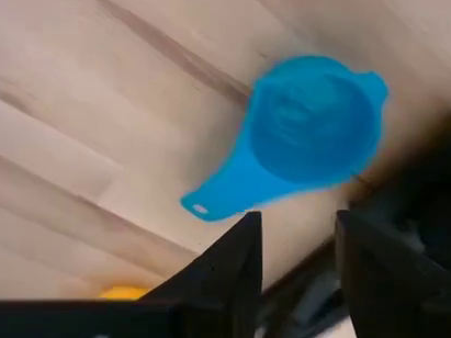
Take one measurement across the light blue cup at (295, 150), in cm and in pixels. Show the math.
Real size ≈ 6.4 cm
Edges: (243, 118), (343, 181)
Apparent size = √((343 - 243)² + (181 - 118)²) = 118 px
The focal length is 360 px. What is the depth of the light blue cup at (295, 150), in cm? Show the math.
Distance from the camera = focal length · real size / apparent size = 360 · 6.4 / 118 = 19.5 cm
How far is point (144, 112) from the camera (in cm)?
21.5
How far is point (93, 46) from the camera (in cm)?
19.2
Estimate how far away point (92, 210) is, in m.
0.260
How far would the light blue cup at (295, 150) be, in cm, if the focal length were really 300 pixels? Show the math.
Distance from the camera = focal length · real size / apparent size = 300 · 6.4 / 118 = 16.3 cm
